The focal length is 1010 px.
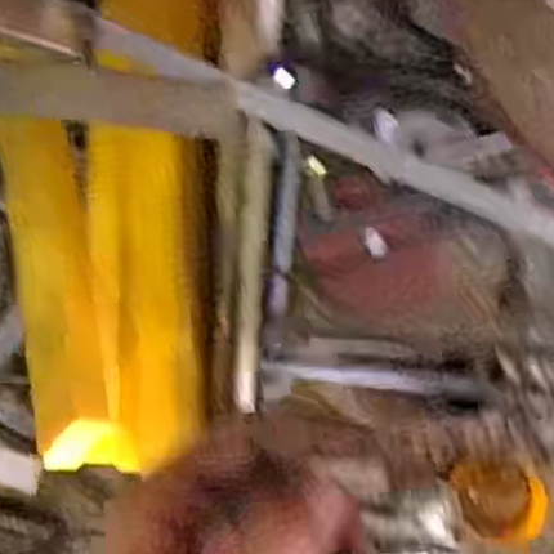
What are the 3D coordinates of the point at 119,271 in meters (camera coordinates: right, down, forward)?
(-0.156, -0.005, 0.995)

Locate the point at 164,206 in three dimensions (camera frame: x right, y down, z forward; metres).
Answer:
(-0.111, -0.069, 0.998)

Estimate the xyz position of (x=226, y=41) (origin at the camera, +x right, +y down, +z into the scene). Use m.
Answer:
(-0.053, -0.246, 1.066)

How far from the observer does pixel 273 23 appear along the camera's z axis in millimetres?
863

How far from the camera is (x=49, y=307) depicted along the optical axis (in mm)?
1014

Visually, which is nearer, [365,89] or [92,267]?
[365,89]

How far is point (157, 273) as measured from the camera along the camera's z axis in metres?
0.993

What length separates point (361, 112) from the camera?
81.6cm

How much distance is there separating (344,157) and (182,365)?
305 millimetres

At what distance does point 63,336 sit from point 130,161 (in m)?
0.188

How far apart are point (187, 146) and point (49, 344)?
244mm

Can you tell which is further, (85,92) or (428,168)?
(85,92)

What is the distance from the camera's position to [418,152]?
82.1 centimetres

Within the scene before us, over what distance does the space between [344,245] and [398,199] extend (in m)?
0.058

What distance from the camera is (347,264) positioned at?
0.832m

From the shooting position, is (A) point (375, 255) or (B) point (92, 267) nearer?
(A) point (375, 255)

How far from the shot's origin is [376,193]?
0.822 metres

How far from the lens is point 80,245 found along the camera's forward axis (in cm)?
100.2

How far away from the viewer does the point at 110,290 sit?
0.994 m

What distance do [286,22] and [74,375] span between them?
1.325 ft

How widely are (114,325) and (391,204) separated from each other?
0.323 m
